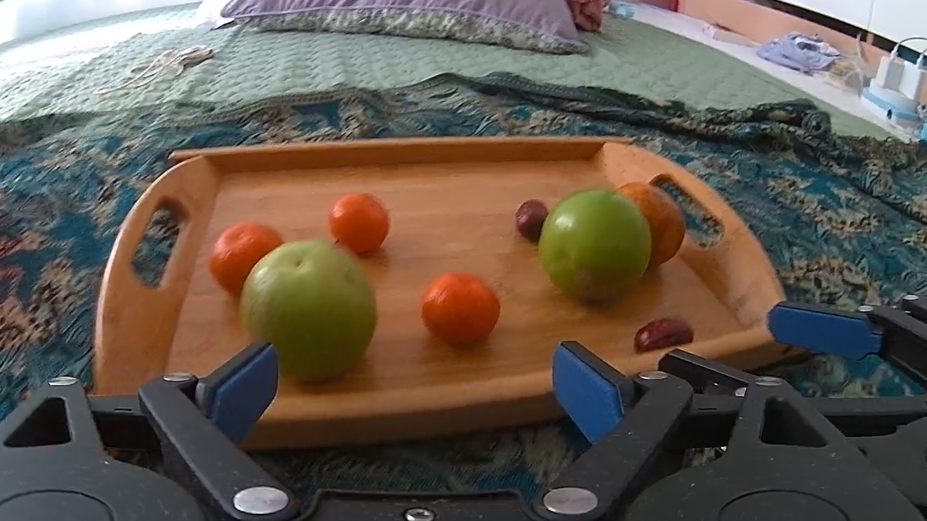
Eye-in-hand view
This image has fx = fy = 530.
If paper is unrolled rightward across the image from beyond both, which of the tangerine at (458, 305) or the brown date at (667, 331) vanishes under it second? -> the brown date
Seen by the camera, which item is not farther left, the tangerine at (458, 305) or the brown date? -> the brown date
